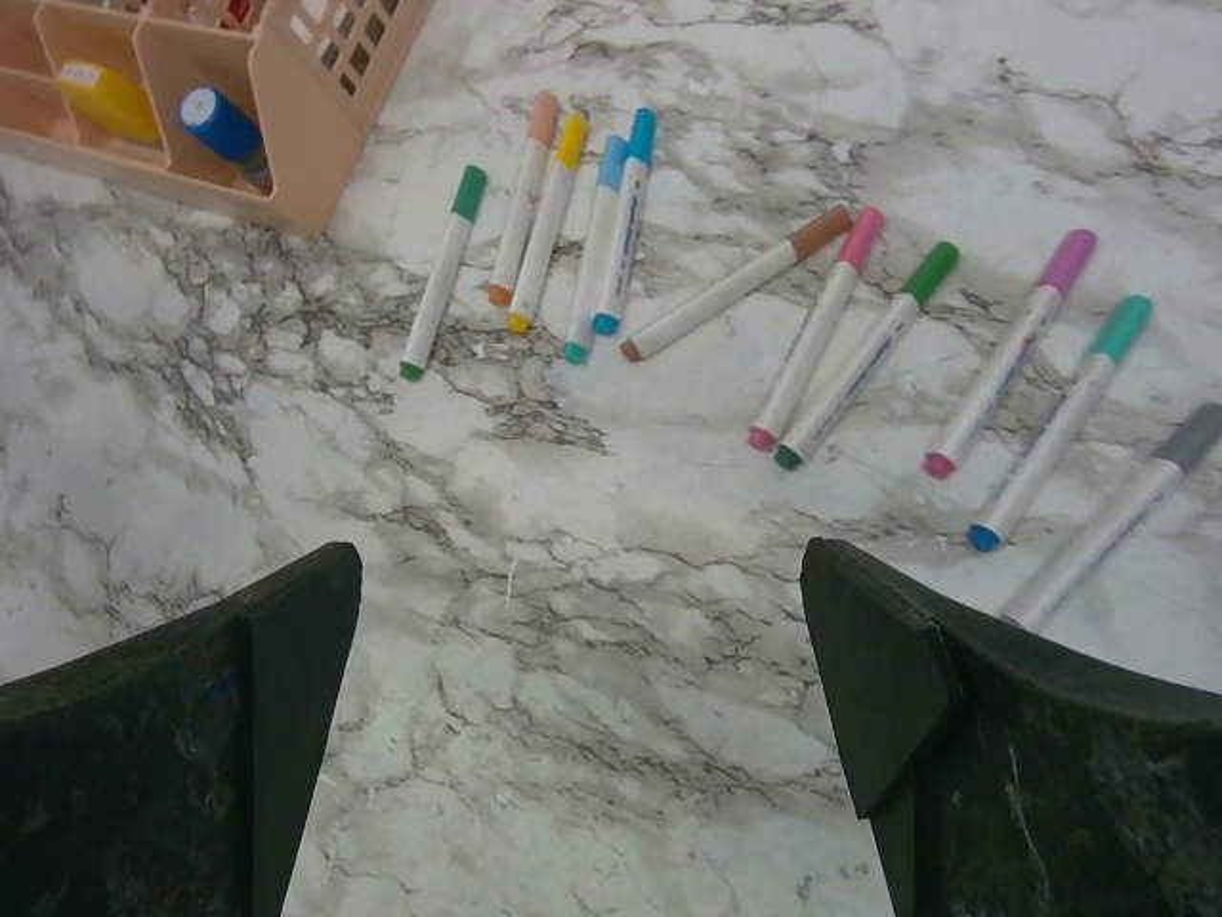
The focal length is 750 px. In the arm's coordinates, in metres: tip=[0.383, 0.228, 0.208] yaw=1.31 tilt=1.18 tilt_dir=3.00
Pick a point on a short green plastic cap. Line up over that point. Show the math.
Short green plastic cap: at (940, 262)
Where the gripper would land: (710, 623)
Gap right in the image ≈ 0.110 m
Gap up in the image ≈ 0.151 m
Image right, in the arm's axes = (cos(yaw), sin(yaw)) = (cos(1.31), sin(1.31)) = (0.258, 0.966)
Image up, in the arm's axes = (-sin(yaw), cos(yaw)) = (-0.966, 0.258)
Move = gap right × image right + gap up × image up = 0.110 × (0.258, 0.966) + 0.151 × (-0.966, 0.258) = (-0.117, 0.145) m
Target = tip + move = (0.383, 0.228) + (-0.117, 0.145) = (0.266, 0.373) m
Distance to move = √((-0.117)² + 0.145²) = 0.186 m
Lined up to begin with (within 0.02 m)? 0.186 ≥ 0.02, so no
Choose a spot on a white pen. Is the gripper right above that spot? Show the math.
White pen: at (1127, 323)
Where the gripper would land: (710, 623)
Gap right in the image ≈ 0.177 m
Gap up in the image ≈ 0.113 m
Image right, in the arm's axes = (cos(yaw), sin(yaw)) = (cos(1.31), sin(1.31)) = (0.258, 0.966)
Image up, in the arm's axes = (-sin(yaw), cos(yaw)) = (-0.966, 0.258)
Move = gap right × image right + gap up × image up = 0.177 × (0.258, 0.966) + 0.113 × (-0.966, 0.258) = (-0.063, 0.200) m
Target = tip + move = (0.383, 0.228) + (-0.063, 0.200) = (0.320, 0.428) m
Distance to move = √((-0.063)² + 0.200²) = 0.210 m
Lined up (within 0.02 m)? 0.210 ≥ 0.02, so no
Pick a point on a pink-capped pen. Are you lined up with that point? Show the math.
Pink-capped pen: at (804, 358)
Where the gripper would land: (710, 623)
Gap right in the image ≈ 0.048 m
Gap up in the image ≈ 0.113 m
Image right, in the arm's axes = (cos(yaw), sin(yaw)) = (cos(1.31), sin(1.31)) = (0.258, 0.966)
Image up, in the arm's axes = (-sin(yaw), cos(yaw)) = (-0.966, 0.258)
Move = gap right × image right + gap up × image up = 0.048 × (0.258, 0.966) + 0.113 × (-0.966, 0.258) = (-0.097, 0.076) m
Target = tip + move = (0.383, 0.228) + (-0.097, 0.076) = (0.286, 0.304) m
Distance to move = √((-0.097)² + 0.076²) = 0.123 m
Lined up (within 0.02 m)? 0.123 ≥ 0.02, so no
